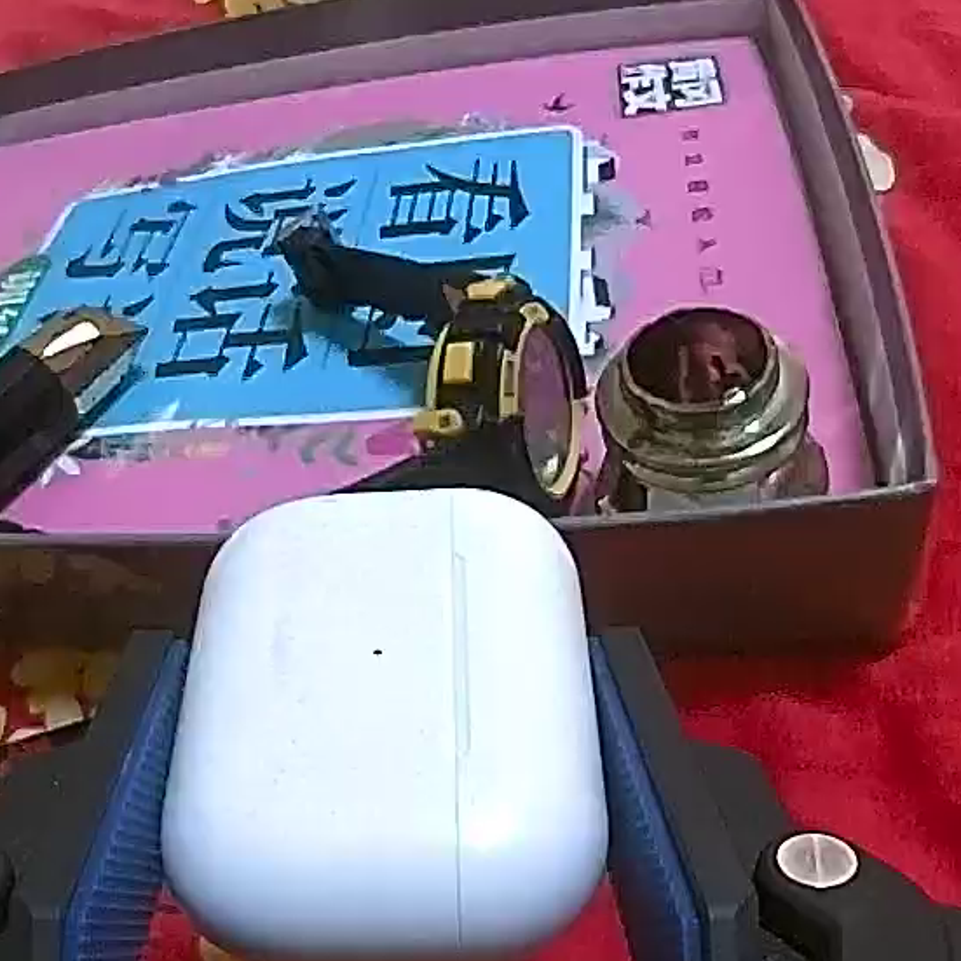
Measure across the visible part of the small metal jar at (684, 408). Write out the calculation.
Real size ≈ 3.5 cm
Opposite edges: (599, 417), (807, 396)
Size in pixels = √((807 − 599)² + (417 − 396)²) = 209 px
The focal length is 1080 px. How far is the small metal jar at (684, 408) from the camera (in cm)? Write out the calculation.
Distance = focal length × real size ÷ size in pixels = 1080 × 3.5 ÷ 209 = 18.1 cm
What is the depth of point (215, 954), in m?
0.158
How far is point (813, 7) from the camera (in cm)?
33.8
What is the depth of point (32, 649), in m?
0.220
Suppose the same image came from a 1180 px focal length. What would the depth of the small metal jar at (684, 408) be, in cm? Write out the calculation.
Distance = focal length × real size ÷ size in pixels = 1180 × 3.5 ÷ 209 = 19.8 cm
